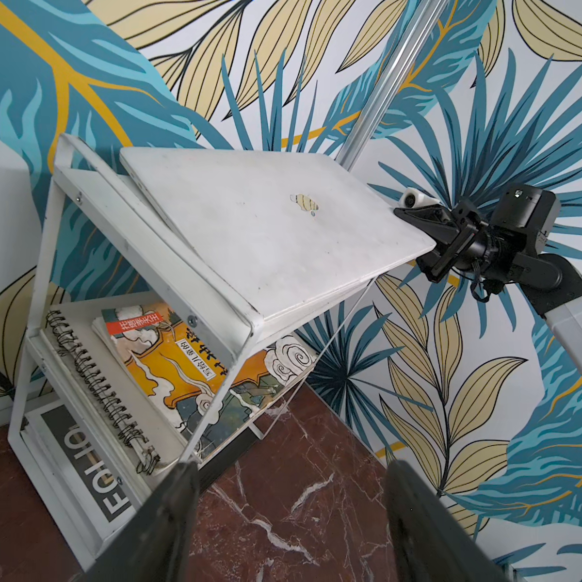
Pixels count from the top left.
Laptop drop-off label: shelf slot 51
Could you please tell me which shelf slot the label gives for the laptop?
The label gives shelf slot 51.
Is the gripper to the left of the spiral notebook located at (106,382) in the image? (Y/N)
N
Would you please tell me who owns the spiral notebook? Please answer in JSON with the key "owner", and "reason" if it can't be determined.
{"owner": null, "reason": "The photo does not show who owns the notebook, so I cannot tell."}
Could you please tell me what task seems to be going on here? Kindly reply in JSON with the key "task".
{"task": "a robot arm appears to be handling the white laptop on top of the rack"}
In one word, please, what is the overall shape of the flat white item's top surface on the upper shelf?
Rectangular
